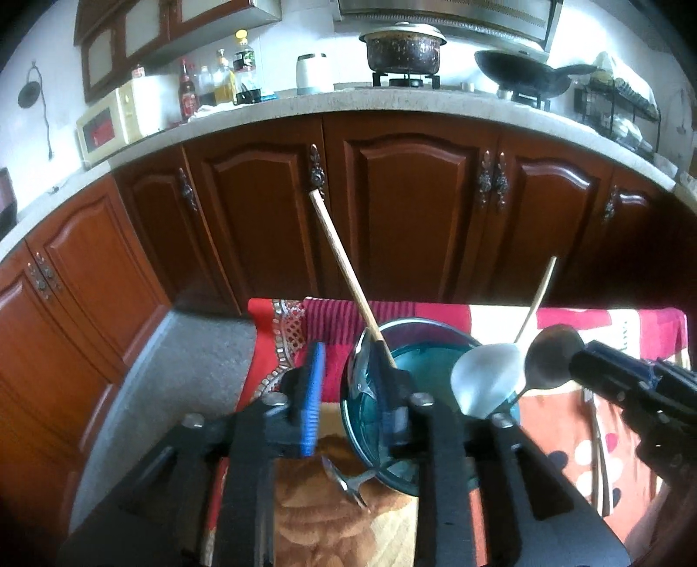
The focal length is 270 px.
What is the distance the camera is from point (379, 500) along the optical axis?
0.634 ft

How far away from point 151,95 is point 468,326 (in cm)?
131.8

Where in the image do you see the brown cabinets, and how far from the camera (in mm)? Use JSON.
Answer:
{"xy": [405, 210], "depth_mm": 633}

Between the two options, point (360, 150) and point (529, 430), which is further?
point (360, 150)

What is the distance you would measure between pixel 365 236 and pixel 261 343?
0.441 m

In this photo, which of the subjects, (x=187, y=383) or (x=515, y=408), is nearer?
(x=515, y=408)

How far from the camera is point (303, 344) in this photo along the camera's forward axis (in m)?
0.333

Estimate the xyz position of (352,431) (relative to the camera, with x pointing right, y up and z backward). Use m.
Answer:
(0.004, -0.080, -0.132)

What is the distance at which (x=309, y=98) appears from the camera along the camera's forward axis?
0.467 meters

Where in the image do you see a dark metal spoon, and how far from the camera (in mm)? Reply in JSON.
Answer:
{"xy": [551, 356], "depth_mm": 114}

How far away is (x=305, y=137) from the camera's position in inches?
21.43

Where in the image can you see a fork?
[351, 483]

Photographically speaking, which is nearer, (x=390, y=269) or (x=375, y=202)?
(x=375, y=202)

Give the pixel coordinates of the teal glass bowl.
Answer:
(418, 353)

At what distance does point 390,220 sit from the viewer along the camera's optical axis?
25.99 inches

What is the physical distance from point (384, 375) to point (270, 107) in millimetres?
609

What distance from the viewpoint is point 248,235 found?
0.756 m

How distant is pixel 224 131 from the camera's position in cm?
54.6

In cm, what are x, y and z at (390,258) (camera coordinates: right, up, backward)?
(12.6, 7.5, -73.8)

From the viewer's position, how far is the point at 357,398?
0.476 ft

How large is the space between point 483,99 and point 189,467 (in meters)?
0.651

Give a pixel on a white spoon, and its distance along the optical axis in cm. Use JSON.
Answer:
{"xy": [488, 380], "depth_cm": 15.0}
